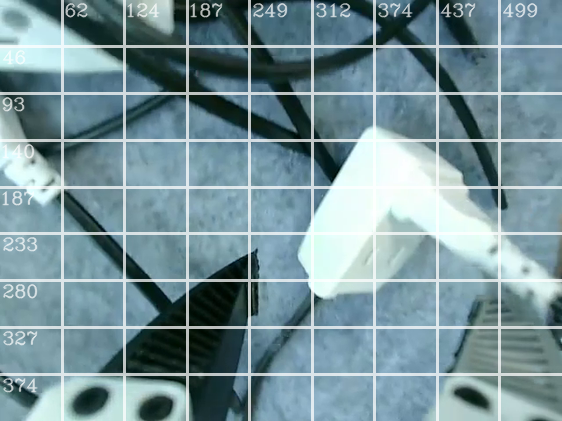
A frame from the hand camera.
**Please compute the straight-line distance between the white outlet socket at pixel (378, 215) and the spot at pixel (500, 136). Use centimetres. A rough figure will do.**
The distance is about 6 cm.

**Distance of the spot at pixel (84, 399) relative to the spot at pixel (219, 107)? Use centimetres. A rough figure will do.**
Best guess: 8 cm.

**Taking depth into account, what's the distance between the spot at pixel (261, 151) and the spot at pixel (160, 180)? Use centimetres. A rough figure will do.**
I'd say 4 cm.

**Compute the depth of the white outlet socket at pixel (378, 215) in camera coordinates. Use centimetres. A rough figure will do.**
The depth is 11 cm.

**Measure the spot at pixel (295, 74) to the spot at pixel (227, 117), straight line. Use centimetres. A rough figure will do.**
I'd say 3 cm.

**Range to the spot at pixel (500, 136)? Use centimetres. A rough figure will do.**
It's 13 cm away.

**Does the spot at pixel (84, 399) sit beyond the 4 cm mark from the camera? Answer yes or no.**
Yes.

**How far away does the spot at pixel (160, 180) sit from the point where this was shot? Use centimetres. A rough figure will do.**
The depth is 14 cm.

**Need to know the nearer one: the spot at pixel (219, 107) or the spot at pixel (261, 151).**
The spot at pixel (219, 107) is closer to the camera.

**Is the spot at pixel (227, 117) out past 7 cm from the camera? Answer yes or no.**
Yes.

